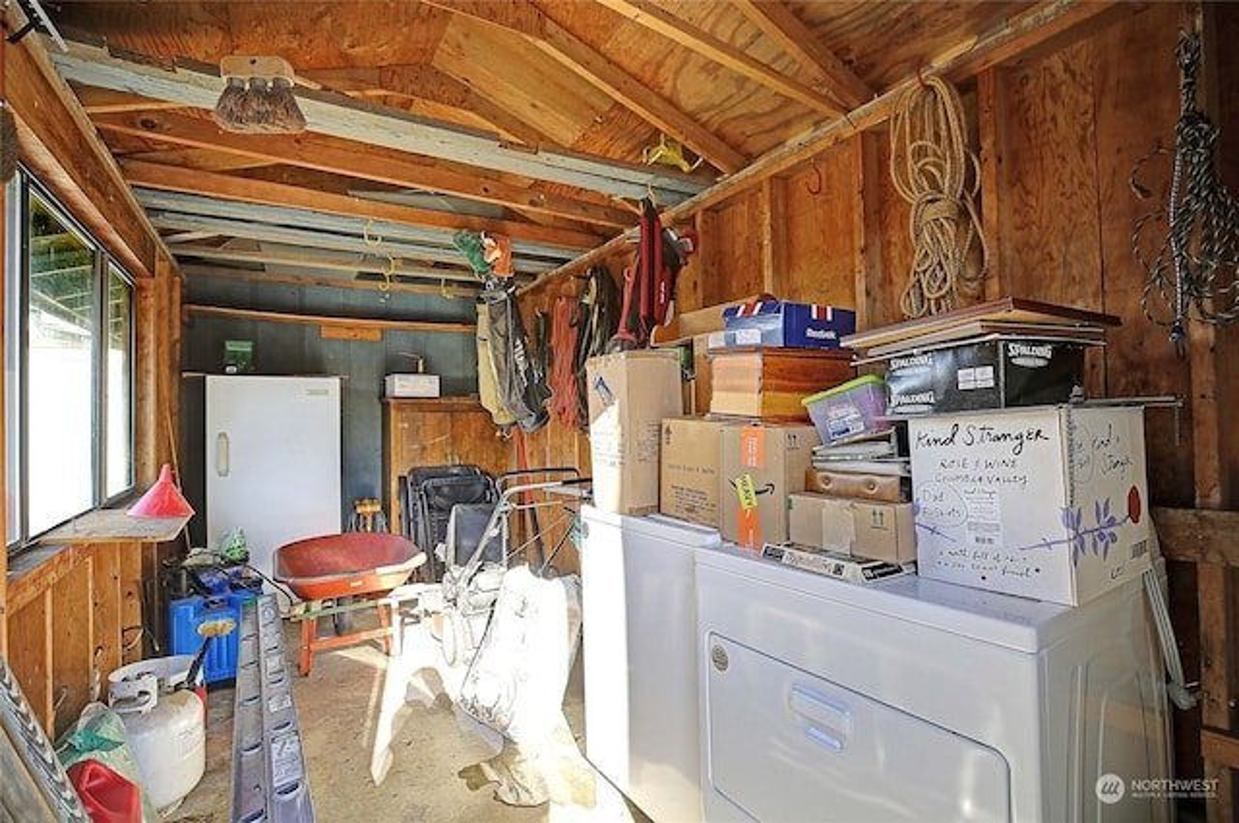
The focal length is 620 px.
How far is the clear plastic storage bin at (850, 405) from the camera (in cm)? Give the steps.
Opposite edges: (809, 418), (886, 388)
Real size ≈ 21.9 cm
Size in pixels = √((886 - 809)² + (418 - 388)²) = 83 px
Distance = focal length · real size / size in pixels = 620 · 21.9 / 83 = 163.6 cm
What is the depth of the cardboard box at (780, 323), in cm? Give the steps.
Opposite edges: (723, 323), (856, 325)
Real size ≈ 39.3 cm
Size in pixels = √((856 - 723)² + (325 - 323)²) = 133 px
Distance = focal length · real size / size in pixels = 620 · 39.3 / 133 = 183.2 cm
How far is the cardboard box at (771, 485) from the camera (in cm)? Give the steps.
Opposite edges: (762, 422), (762, 545)
Real size ≈ 33.9 cm
Size in pixels = 545 - 422 = 123 px
Distance = focal length · real size / size in pixels = 620 · 33.9 / 123 = 170.9 cm
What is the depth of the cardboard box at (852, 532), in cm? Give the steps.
Opposite edges: (787, 521), (915, 534)
Real size ≈ 30.6 cm
Size in pixels = √((915 - 787)² + (534 - 521)²) = 129 px
Distance = focal length · real size / size in pixels = 620 · 30.6 / 129 = 147.1 cm
